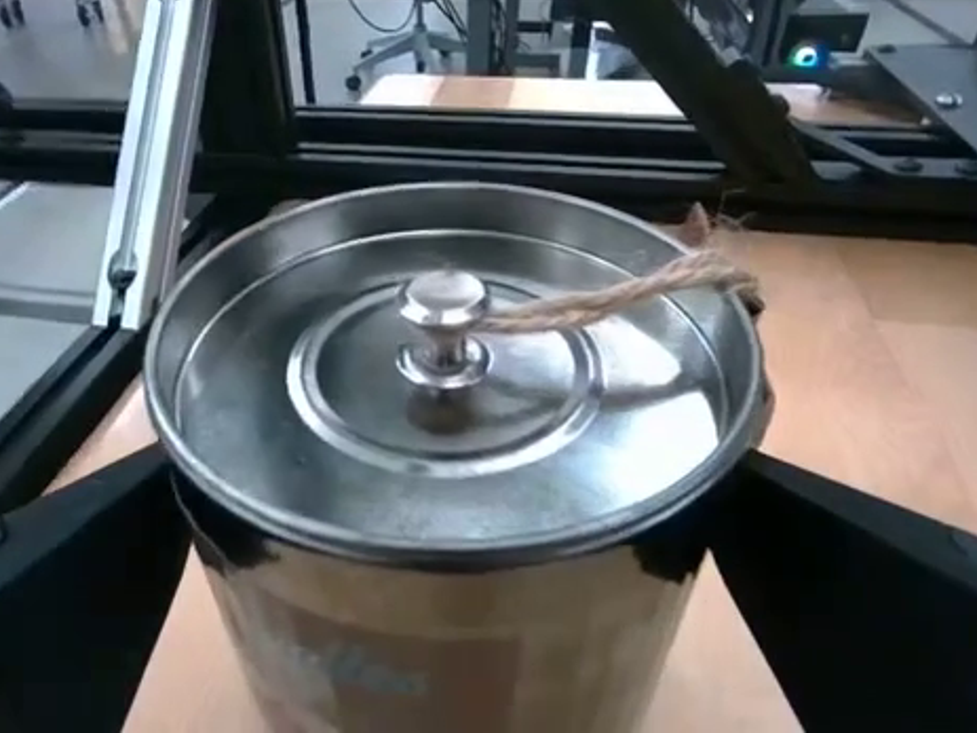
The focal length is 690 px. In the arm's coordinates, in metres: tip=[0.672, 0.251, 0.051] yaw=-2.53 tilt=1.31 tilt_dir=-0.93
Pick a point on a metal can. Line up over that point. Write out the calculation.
Metal can: pixel (444, 486)
Spot straight below the gripper: (457, 465)
Offset right in the image ≈ -0.003 m
Offset up in the image ≈ -0.021 m
Image right, in the arm's axes = (cos(yaw), sin(yaw)) = (cos(-2.53), sin(-2.53)) = (-0.819, -0.574)
Image up, in the arm's axes = (-sin(yaw), cos(yaw)) = (0.574, -0.819)
Move = offset right * image right + offset up * image up = -0.003 * (-0.819, -0.574) + (-0.021) * (0.574, -0.819) = (-0.010, 0.019) m
New position = tip + move = (0.672, 0.251) + (-0.010, 0.019) = (0.662, 0.270) m
Distance to move = sqrt((-0.010)^2 + 0.019^2) = 0.021 m
Already lined up (within 0.02 m)? 0.021 >= 0.02, so no
